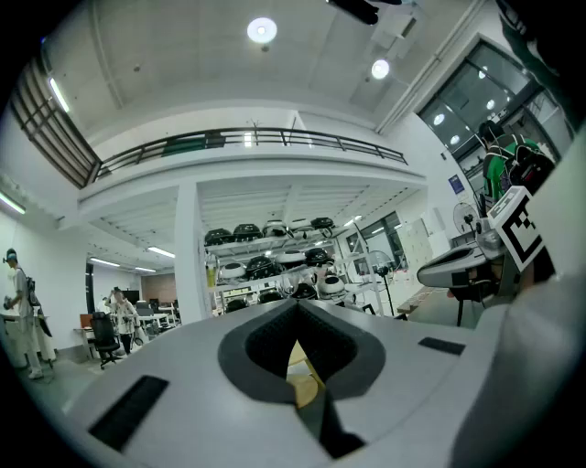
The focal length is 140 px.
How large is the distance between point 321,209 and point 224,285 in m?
3.041

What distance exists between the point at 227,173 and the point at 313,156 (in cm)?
120.5

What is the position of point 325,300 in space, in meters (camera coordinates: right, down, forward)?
(0.364, 0.806, 1.516)

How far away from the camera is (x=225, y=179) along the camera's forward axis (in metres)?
1.492

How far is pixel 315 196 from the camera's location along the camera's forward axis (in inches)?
115.09

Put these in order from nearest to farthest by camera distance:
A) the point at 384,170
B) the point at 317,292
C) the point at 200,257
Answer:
1. the point at 200,257
2. the point at 317,292
3. the point at 384,170

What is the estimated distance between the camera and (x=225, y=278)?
1268mm

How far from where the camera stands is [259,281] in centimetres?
132.3

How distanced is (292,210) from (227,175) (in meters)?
1.724

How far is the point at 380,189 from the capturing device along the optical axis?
3.276 metres

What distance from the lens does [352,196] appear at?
11.123 ft

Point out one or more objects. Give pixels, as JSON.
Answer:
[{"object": "wooden table", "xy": [307, 388]}]

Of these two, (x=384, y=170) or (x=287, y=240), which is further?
(x=384, y=170)

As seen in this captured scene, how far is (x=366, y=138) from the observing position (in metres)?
3.431

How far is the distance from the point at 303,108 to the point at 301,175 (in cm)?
272.0

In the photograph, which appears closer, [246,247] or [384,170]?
[246,247]

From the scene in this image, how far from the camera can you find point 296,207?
3.168 metres

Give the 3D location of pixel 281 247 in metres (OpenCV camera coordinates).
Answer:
(-0.195, 0.226, 2.050)
